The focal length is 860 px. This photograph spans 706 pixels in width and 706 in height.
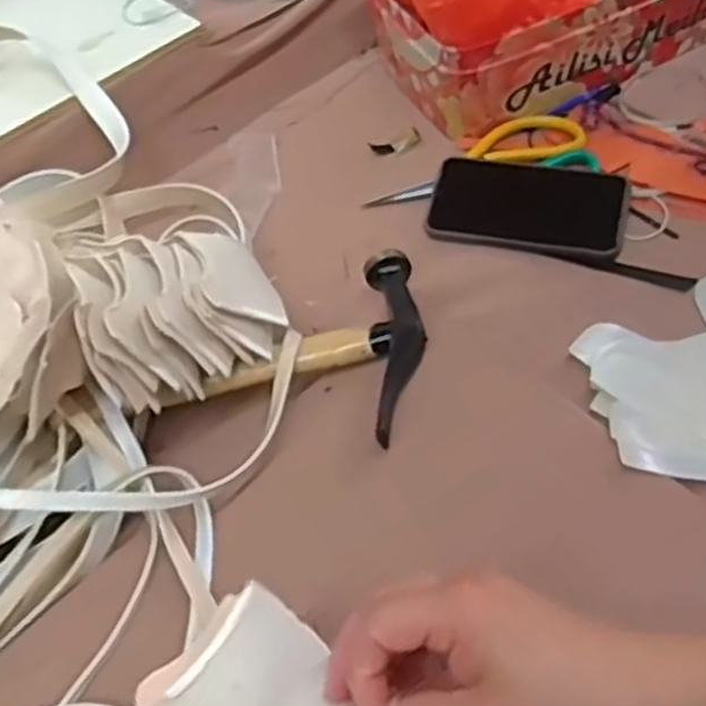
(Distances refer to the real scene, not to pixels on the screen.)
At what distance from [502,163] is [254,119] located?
25.4 cm

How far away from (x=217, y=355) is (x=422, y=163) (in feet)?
0.887

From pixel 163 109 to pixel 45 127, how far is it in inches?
3.70

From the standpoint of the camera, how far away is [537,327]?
1.994 feet

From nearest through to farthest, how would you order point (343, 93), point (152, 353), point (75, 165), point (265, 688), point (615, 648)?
point (615, 648) → point (265, 688) → point (152, 353) → point (75, 165) → point (343, 93)

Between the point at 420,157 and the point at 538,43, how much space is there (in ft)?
0.448

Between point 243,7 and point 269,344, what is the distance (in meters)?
0.375

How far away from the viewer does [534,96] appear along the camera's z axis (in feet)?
2.339

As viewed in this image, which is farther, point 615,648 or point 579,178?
point 579,178

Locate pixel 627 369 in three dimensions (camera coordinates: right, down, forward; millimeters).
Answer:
(182, 10, 560)

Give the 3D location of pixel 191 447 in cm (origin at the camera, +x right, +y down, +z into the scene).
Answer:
(-10.3, 5.8, 60.0)

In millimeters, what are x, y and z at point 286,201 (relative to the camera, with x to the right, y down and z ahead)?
(-54, -130, 729)

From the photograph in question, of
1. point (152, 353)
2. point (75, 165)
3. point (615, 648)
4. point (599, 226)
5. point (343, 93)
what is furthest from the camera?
point (343, 93)

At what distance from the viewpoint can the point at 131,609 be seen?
51.4 centimetres

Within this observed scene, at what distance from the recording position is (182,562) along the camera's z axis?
0.523 metres

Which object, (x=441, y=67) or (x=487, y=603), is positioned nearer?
(x=487, y=603)

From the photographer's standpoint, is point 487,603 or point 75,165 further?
point 75,165

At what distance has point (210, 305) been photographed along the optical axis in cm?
54.0

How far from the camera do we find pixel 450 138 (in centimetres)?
73.4

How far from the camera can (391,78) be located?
0.797m

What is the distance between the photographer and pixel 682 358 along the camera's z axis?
56.6 centimetres

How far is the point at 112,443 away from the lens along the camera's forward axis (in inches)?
21.99

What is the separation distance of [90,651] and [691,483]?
13.62 inches
